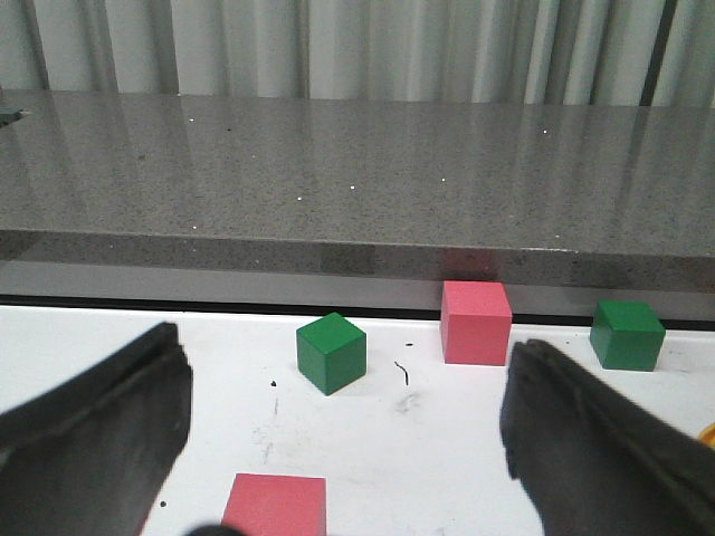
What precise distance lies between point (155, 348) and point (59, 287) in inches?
24.05

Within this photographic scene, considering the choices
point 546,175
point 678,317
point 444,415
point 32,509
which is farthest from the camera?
point 546,175

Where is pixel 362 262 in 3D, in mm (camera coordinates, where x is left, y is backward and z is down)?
(-4, -582, 21)

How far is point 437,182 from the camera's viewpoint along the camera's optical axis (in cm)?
72.0

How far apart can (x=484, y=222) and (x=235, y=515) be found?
402 mm

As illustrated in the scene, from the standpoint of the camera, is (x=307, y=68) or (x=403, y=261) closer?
(x=403, y=261)

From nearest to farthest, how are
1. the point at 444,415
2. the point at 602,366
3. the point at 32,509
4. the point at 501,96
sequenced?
the point at 32,509 < the point at 444,415 < the point at 602,366 < the point at 501,96

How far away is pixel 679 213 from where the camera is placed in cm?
63.7

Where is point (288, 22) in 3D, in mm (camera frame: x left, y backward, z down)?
(138, -1094, -438)

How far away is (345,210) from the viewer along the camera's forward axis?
640 mm

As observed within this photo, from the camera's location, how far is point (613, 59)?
108.8cm

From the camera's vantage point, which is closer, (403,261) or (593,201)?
(403,261)

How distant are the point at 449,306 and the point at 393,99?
0.712 metres

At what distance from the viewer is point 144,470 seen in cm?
9.3

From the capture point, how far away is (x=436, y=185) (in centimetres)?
71.2

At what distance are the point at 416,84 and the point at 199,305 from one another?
27.24 inches

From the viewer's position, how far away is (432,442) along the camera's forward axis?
1.503ft

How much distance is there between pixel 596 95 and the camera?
44.48 inches

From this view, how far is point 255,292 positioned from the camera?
61.1 cm

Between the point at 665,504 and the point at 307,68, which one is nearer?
the point at 665,504

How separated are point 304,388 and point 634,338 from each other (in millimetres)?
313

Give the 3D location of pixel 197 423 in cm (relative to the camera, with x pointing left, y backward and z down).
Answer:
(13.9, -47.5, 15.6)
